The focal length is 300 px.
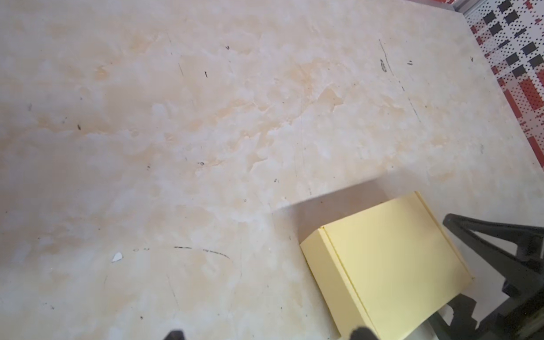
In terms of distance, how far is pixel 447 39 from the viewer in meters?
0.618

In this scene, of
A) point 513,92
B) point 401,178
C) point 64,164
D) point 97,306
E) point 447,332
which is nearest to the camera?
point 97,306

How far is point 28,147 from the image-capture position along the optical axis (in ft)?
0.719

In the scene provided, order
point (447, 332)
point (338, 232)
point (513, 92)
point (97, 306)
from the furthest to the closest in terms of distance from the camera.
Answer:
point (513, 92) > point (447, 332) > point (338, 232) > point (97, 306)

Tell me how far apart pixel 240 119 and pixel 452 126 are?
15.42 inches

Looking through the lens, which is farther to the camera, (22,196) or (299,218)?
(299,218)

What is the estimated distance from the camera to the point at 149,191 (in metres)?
0.248

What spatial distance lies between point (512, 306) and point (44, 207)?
39.4 centimetres

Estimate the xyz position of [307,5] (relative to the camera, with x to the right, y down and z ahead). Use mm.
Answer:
(51, -220, 436)

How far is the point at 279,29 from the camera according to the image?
392 mm

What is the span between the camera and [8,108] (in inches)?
8.74

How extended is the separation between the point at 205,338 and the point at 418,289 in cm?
19.8

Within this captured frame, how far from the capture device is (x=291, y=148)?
0.333 m

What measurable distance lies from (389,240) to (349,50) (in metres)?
0.277

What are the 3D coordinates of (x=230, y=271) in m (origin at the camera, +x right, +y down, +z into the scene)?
(-0.035, 0.082, 0.255)

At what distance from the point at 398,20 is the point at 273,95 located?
1.140 ft

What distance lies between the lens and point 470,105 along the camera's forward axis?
0.567 metres

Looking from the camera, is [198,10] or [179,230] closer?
[179,230]

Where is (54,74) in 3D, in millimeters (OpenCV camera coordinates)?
(-178, -73, 245)

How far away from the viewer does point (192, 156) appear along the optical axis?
0.906 ft

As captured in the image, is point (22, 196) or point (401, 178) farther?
point (401, 178)

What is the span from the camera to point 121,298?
0.698 feet

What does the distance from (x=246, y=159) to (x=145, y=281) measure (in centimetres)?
13.7
